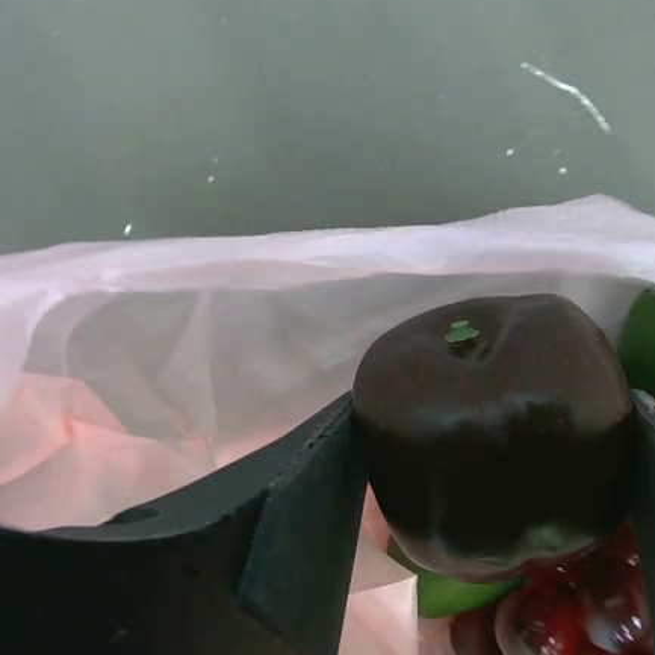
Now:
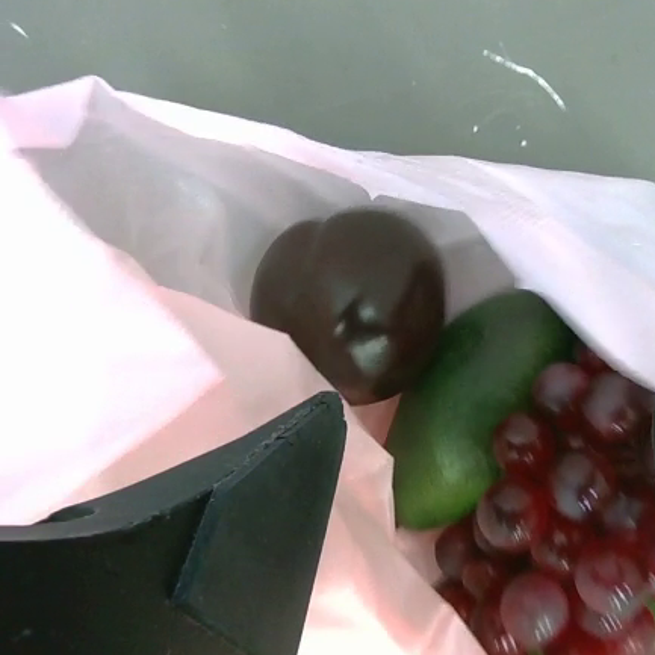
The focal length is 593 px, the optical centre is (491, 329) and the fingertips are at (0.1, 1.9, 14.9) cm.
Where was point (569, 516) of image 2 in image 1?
[602, 648]
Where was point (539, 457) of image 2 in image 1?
[575, 567]
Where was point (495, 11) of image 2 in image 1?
[537, 18]
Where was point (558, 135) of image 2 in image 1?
[602, 160]
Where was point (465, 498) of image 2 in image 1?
[484, 594]
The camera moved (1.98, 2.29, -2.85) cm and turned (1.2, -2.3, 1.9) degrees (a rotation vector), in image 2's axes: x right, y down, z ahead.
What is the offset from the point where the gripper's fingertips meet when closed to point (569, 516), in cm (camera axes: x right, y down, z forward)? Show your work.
In image 1: (602, 648)
Lens distortion: small
With the camera's turn undone = (602, 648) rotated by (-1.2, 2.3, -1.9) degrees = (639, 663)
Disparity in y = 663 - 516 = 147 px
Pixels from centre = 663 - 329 = 334 px
Depth = (focal length * move down - pixels from centre * move ahead) / disparity = (593 * 2.29 - 334 * (-2.85)) / 147 = (1357.97 - (-951.9)) / 147 = 2309.87 / 147 = 15.7 cm
Right of the camera = (x - centre x) * depth / focal length = (569 - 491) * 15.7 / 593 = 2.1 cm
Down from the camera = (y - centre y) * depth / focal length = (516 - 329) * 15.7 / 593 = 5.0 cm
Offset = (right, down, depth) - fingertips = (2.1, 5.0, 15.7) - (0.1, 1.9, 14.9) = (2.0, 3.1, 0.8) cm
Between the fingers? no
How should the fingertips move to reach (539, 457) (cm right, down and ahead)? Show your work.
In image 1: (575, 567)
Lens distortion: small
With the camera's turn undone = (575, 567) rotated by (-1.2, 2.3, -1.9) degrees = (608, 580)
Disparity in y = 580 - 457 = 123 px
Pixels from centre = 580 - 329 = 251 px
Depth = (focal length * move down - pixels from centre * move ahead) / disparity = (593 * 2.29 - 251 * (-2.85)) / 123 = (1357.97 - (-715.35)) / 123 = 2073.32 / 123 = 16.9 cm
Right of the camera = (x - centre x) * depth / focal length = (539 - 491) * 16.9 / 593 = 1.4 cm
Down from the camera = (y - centre y) * depth / focal length = (457 - 329) * 16.9 / 593 = 3.6 cm
Offset = (right, down, depth) - fingertips = (1.4, 3.6, 16.9) - (0.1, 1.9, 14.9) = (1.3, 1.7, 2.0) cm
Between the fingers? no
